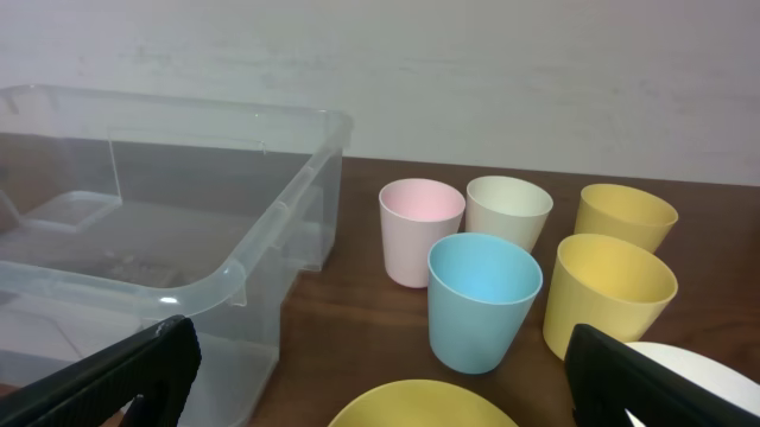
<question>If the blue cup at <487, 278> is to end up where the yellow cup at <621, 282> is now, must it go left or right in the camera view? Return JSON.</question>
<answer>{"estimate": "right"}</answer>
<question>To guide a person at the camera from the blue cup at <487, 278> to the yellow cup at <621, 282>, do I say go right or left? Return JSON.</question>
<answer>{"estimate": "right"}</answer>
